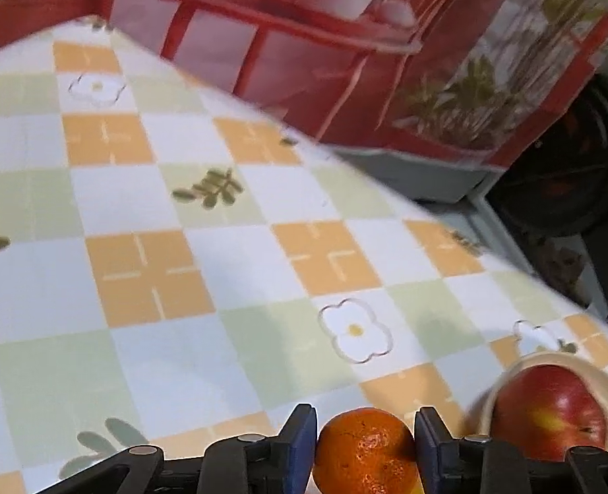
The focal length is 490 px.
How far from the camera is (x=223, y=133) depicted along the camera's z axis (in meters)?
0.343

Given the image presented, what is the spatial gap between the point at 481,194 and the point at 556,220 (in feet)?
0.728

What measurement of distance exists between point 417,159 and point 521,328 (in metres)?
0.791

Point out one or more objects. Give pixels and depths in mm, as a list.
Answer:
- small tangerine (365, 468): 135 mm
- apple (550, 413): 199 mm

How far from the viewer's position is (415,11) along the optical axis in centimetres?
74.1

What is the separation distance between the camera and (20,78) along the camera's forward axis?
30.0cm

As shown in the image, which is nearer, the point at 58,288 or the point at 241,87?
the point at 58,288

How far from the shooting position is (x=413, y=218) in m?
0.366

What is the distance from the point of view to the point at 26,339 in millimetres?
189

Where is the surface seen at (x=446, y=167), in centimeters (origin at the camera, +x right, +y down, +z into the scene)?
(33.6, -19.5, 114.2)

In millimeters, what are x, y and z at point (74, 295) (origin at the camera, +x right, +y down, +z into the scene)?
(-108, 20, 213)

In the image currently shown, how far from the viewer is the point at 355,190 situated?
36.0cm

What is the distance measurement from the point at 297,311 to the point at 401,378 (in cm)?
6.7

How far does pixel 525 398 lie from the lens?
211 millimetres

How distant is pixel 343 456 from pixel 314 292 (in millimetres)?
143

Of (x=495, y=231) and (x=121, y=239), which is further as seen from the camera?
(x=495, y=231)

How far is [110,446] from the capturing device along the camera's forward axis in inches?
6.87

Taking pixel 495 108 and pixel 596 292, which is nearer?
pixel 495 108
